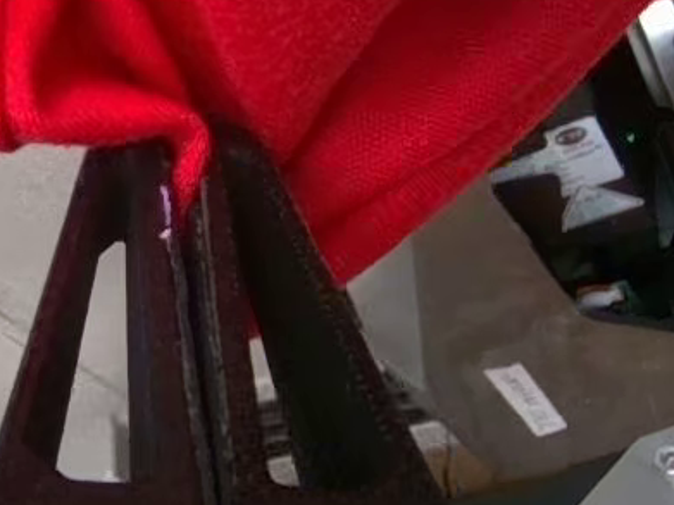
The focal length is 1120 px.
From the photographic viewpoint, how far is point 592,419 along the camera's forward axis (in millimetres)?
747

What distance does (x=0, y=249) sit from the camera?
3.104 feet

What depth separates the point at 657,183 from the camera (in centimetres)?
60.5

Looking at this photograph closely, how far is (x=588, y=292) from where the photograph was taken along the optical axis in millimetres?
653

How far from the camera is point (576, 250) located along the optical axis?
0.632 m

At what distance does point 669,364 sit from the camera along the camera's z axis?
708 mm

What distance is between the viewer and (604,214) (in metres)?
0.614

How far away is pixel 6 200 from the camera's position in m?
0.886
